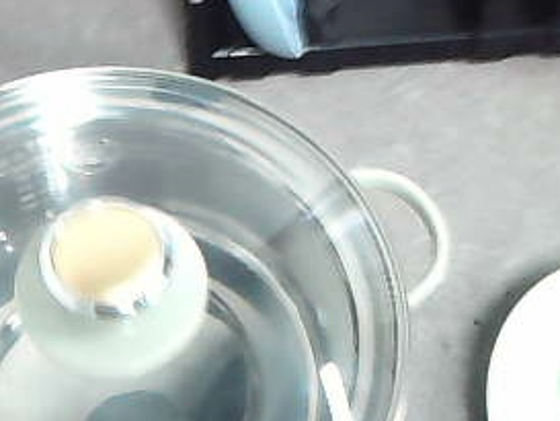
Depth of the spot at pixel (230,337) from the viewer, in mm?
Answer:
Around 490 mm.
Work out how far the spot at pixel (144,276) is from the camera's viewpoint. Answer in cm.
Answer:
Around 32.5 cm.
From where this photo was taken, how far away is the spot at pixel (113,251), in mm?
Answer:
Around 328 mm.
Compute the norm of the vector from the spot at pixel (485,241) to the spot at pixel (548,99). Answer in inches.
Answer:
Around 4.9 in.
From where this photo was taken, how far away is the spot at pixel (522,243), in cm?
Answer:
Around 57.7 cm.
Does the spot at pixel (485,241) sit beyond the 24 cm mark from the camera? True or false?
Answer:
True.
